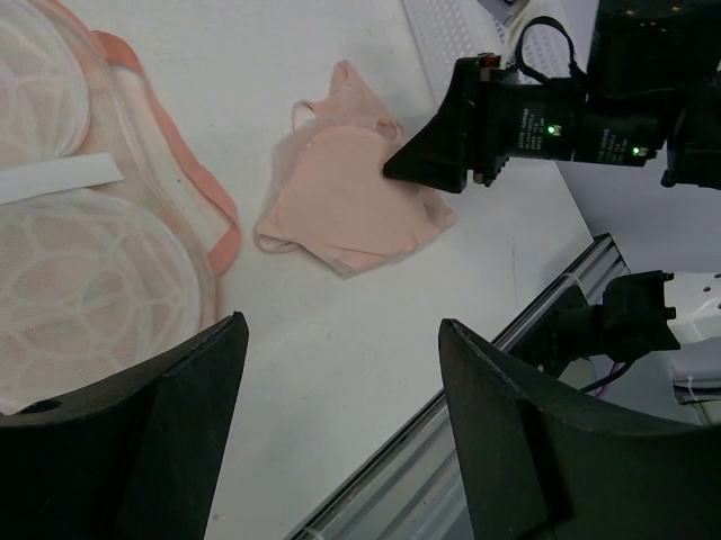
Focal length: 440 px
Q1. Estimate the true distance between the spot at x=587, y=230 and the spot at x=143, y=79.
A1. approximately 26.9 inches

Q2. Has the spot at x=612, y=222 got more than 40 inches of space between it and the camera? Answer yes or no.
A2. no

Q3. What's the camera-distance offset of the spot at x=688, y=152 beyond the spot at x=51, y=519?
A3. approximately 9.1 inches

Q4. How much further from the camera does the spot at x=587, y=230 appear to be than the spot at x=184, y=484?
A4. approximately 25.1 inches

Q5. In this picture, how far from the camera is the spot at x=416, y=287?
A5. approximately 18.5 inches

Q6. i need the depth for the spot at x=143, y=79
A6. approximately 14.0 inches

